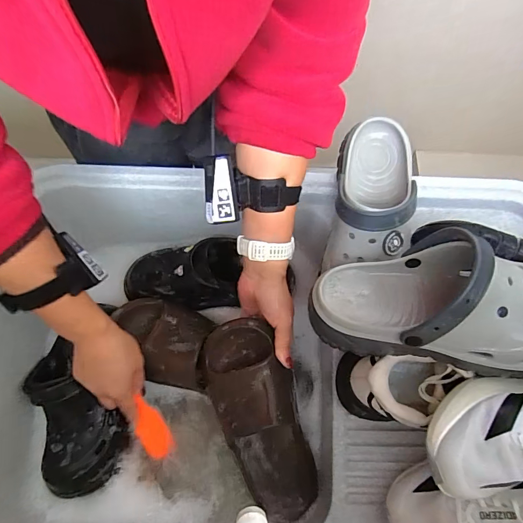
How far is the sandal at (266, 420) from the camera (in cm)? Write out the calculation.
Edges: (222, 324), (303, 516)
Actual span ≈ 27.7 cm
Apparent span = √((303 − 222)² + (516 − 324)²) = 208 px
Focal length ≈ 360 px
Distance = focal length × actual span / apparent span = 360 × 27.7 / 208 = 47.9 cm
